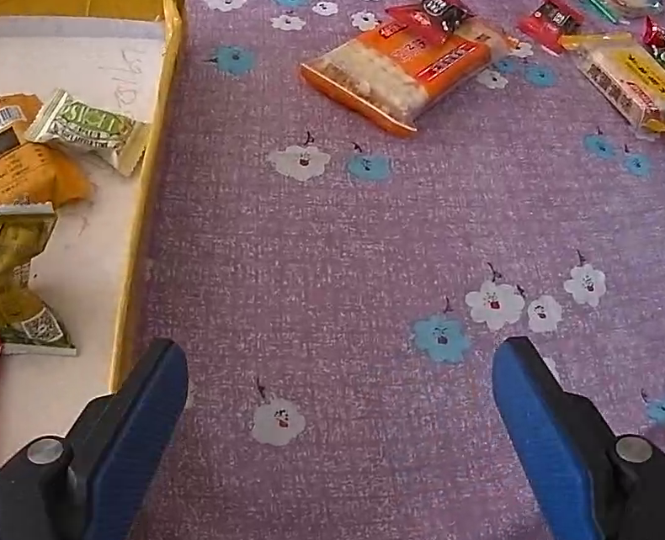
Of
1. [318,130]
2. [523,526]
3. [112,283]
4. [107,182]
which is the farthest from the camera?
[318,130]

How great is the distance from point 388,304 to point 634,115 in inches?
8.62

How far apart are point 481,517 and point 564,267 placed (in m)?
0.123

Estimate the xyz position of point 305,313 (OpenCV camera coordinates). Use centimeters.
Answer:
(-1.0, 1.7, 20.0)

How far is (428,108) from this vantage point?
0.262m

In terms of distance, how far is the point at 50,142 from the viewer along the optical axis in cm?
20.3

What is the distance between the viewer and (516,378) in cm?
9.6

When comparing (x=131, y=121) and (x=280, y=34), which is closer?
(x=131, y=121)

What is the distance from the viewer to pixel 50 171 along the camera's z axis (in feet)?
0.627

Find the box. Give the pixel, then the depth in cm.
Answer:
[159, 129], 18.3 cm

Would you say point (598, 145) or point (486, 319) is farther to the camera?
point (598, 145)

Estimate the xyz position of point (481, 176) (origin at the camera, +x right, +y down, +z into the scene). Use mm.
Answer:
(74, -46, 250)

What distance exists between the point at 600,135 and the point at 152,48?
0.276 meters

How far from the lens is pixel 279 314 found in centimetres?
19.9

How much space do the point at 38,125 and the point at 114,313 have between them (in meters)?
0.096

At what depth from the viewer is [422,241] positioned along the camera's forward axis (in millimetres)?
225

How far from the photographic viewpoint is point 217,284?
0.201m

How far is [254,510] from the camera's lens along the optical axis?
0.519 feet
